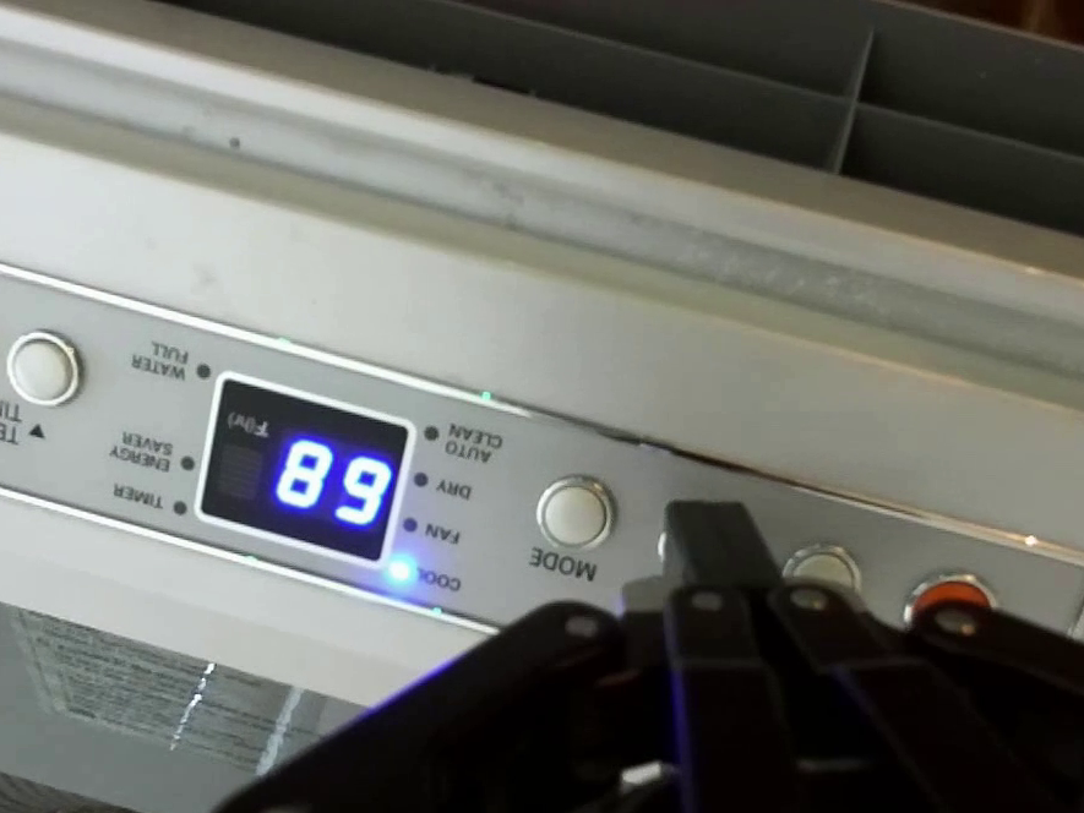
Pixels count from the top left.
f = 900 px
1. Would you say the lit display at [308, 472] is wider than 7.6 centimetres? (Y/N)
N
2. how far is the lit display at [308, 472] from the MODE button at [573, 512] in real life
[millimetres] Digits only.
56
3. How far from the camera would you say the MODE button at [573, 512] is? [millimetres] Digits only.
182
